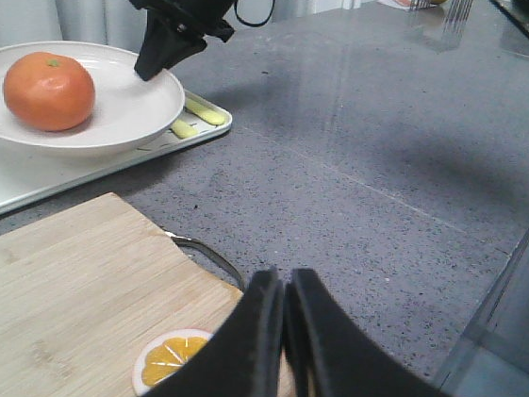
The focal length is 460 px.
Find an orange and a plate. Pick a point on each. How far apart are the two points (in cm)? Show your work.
Orange: at (47, 86), depth ≈ 40.3 cm
Plate: at (135, 109), depth ≈ 48.9 cm
Gap in the image plane ≈ 4.8 cm
Depth gap = 48.9 − 40.3 = 8.6 cm
Distance = √(gap in the image plane² + depth gap²) = √(4.8² + 8.6²) = 9.8 cm
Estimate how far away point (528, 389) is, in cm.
127.7
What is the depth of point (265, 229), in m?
0.412
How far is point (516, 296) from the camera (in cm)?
117.8
